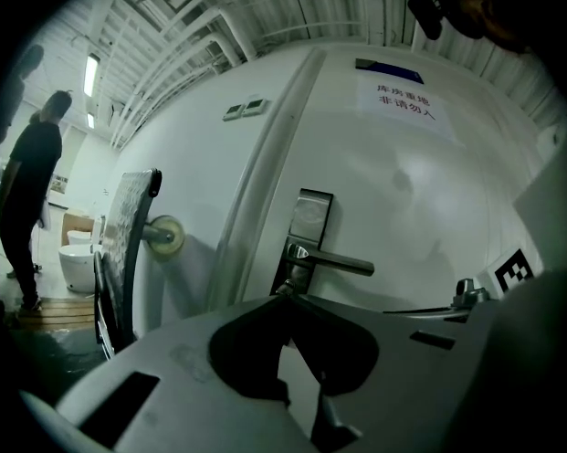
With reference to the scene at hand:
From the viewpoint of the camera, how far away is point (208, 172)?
0.431 m

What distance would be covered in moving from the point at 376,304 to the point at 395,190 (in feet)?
0.742

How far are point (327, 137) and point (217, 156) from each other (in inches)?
14.49

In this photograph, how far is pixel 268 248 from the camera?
0.284m

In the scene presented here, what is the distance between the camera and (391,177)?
0.236 metres

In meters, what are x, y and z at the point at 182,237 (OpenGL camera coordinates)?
(-0.333, -0.037, -0.395)

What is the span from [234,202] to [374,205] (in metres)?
0.316

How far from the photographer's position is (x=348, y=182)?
26.2 cm

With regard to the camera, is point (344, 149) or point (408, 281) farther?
point (344, 149)

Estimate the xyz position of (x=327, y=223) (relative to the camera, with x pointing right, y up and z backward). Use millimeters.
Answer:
(85, 6, -261)

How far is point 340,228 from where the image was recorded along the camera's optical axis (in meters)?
0.252

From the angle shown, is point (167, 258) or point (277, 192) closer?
point (277, 192)

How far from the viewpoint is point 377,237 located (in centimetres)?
22.8

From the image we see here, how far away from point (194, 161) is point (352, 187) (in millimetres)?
583

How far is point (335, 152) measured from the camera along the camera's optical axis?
28.2 centimetres

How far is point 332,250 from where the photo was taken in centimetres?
24.9

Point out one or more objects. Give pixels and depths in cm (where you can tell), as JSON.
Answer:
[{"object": "blue plate", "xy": [375, 66]}, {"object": "door", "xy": [428, 205]}, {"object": "white sign", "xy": [404, 97]}, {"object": "lock", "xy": [307, 236], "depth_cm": 25.8}]
